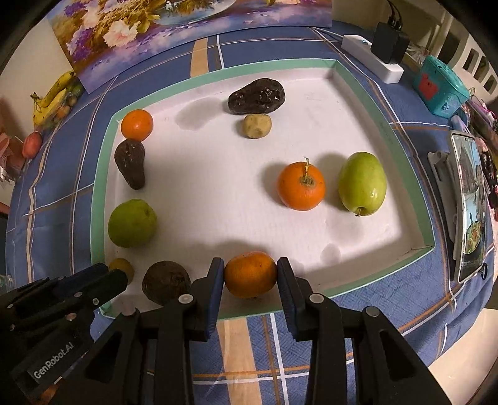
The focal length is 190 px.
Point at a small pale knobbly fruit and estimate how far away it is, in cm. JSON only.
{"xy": [257, 125], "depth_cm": 14.8}
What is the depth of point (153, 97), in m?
0.173
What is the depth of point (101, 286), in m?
0.094
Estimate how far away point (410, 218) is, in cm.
12.6
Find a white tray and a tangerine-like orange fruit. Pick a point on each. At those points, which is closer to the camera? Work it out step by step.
White tray: pixel (382, 133), depth ≈ 13.9 cm
Tangerine-like orange fruit: pixel (250, 274), depth ≈ 10.8 cm
Comparison: 10.8 < 13.9
Closer to the camera: tangerine-like orange fruit
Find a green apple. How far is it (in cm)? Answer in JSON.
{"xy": [362, 184], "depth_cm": 11.1}
